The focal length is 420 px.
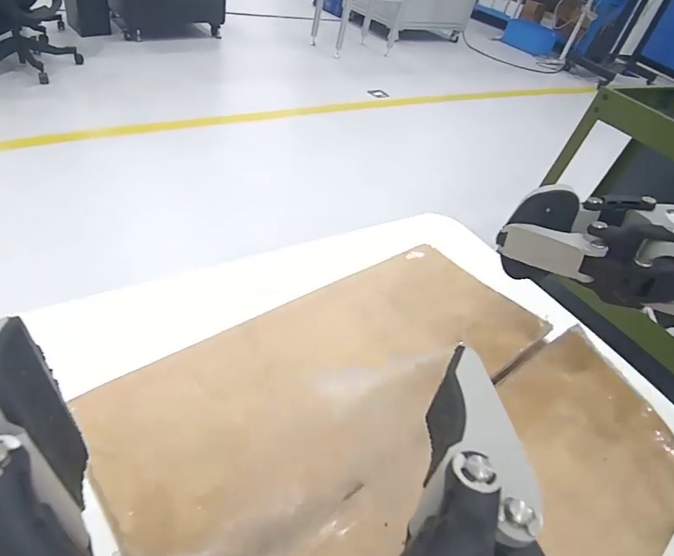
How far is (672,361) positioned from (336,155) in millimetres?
1726

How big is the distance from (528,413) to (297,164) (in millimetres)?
2005

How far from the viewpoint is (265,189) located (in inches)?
74.97

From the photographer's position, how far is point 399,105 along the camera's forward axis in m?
2.999

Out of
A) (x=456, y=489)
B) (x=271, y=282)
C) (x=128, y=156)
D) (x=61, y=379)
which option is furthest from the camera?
(x=128, y=156)

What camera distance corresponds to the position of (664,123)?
86.5 cm

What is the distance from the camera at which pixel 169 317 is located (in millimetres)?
459

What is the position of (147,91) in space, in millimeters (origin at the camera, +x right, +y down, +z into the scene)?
(-1117, -1125, 2401)

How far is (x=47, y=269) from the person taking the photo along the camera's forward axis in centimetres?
123.0

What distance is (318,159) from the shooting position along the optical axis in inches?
87.57

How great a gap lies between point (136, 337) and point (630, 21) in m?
5.490

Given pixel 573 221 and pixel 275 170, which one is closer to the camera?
pixel 573 221

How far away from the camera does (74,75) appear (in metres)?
2.360

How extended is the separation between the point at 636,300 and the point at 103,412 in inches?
11.82

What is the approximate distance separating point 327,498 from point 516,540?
0.134m

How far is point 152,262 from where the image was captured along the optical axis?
1388 millimetres

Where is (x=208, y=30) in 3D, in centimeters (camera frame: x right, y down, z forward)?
(-104.4, -203.3, 343.8)

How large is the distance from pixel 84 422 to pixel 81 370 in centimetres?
22.9

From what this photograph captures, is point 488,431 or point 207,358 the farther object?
point 207,358

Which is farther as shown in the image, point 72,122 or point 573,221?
point 72,122

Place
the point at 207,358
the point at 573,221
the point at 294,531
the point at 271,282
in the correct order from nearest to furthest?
1. the point at 294,531
2. the point at 207,358
3. the point at 573,221
4. the point at 271,282

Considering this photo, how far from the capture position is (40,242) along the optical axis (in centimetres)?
131.1

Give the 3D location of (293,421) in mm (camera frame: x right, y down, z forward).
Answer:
(-23, 80, 226)
